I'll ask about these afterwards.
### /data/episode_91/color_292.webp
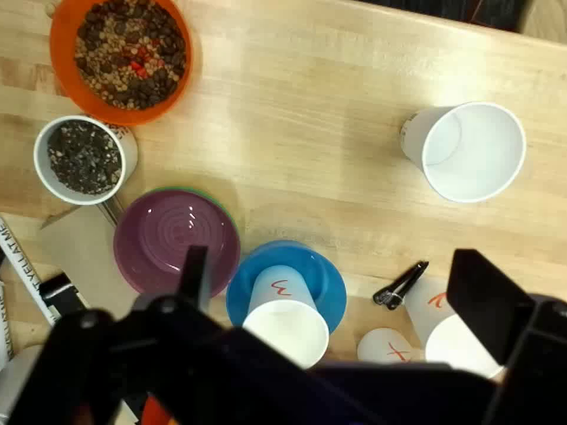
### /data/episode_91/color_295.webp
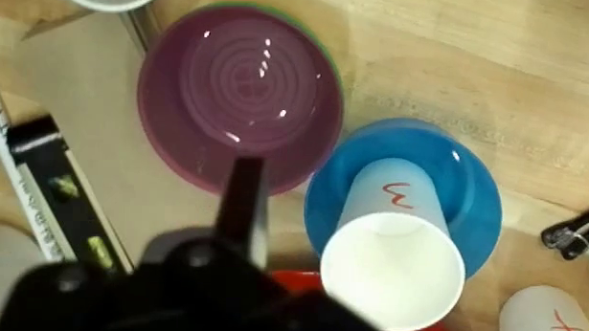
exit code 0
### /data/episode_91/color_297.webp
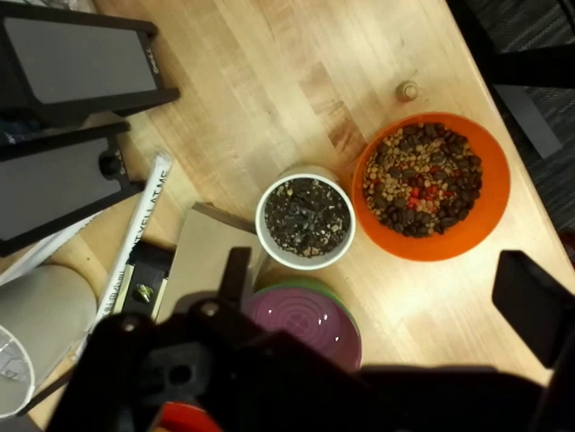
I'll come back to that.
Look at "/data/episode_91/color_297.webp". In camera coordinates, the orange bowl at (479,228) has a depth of 36.9 cm.
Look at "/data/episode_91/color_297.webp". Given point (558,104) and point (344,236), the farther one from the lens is point (558,104).
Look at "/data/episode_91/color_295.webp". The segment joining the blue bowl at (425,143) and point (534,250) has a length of 12.4 cm.
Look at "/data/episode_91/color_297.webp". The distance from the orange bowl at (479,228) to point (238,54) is 25.2 cm.
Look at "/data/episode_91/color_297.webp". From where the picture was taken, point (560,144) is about 128.3 cm away.
